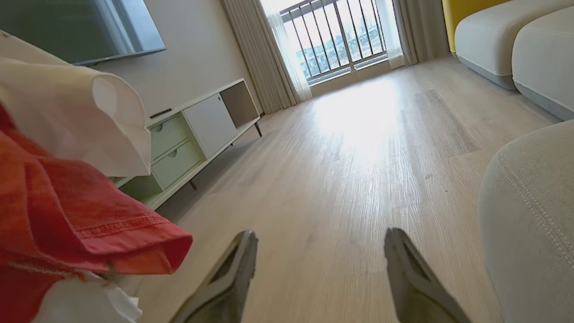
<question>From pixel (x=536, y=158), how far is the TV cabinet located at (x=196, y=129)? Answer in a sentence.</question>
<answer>The distance of pixel (x=536, y=158) from the TV cabinet located at (x=196, y=129) is about 1.77 m.</answer>
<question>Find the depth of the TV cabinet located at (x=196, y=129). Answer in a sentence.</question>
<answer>In camera coordinates, the TV cabinet located at (x=196, y=129) has a depth of 1.92 m.</answer>
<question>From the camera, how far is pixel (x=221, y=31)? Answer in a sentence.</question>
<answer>The depth at pixel (x=221, y=31) is 3.25 m.</answer>
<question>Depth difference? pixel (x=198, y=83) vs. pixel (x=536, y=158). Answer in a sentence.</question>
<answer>The camera's distance to pixel (x=198, y=83) is greater than its distance to pixel (x=536, y=158) by 2.30 m.</answer>
